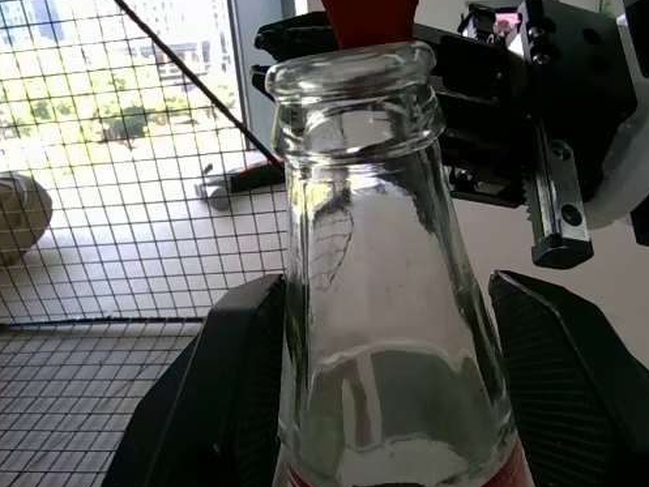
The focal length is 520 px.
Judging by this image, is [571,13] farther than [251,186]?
No

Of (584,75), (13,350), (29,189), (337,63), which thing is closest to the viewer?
(337,63)

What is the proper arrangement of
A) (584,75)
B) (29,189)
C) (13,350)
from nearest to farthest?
(584,75) → (13,350) → (29,189)

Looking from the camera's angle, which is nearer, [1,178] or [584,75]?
[584,75]

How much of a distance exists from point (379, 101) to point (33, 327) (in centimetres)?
33.3

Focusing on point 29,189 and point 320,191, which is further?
point 29,189

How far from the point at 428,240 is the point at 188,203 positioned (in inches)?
18.83

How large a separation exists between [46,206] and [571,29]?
449 mm

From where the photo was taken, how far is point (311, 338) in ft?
0.293

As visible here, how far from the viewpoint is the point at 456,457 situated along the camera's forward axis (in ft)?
0.281

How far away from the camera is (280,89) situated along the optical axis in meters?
0.089

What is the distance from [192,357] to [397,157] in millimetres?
45

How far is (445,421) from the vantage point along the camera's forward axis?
0.085 m

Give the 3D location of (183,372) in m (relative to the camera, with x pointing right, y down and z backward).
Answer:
(-0.020, 0.018, -0.072)

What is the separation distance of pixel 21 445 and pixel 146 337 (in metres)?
0.091

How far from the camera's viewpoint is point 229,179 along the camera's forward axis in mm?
554

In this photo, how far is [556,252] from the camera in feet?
0.408

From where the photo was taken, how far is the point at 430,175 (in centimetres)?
9.0

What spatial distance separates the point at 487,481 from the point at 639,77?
0.369 feet

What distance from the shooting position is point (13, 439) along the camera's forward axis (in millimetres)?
246

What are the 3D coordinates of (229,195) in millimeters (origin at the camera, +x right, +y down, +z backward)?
(-97, -49, -537)

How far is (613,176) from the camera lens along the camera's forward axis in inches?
5.82

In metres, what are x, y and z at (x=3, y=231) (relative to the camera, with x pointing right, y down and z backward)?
(-0.252, -0.009, -0.414)
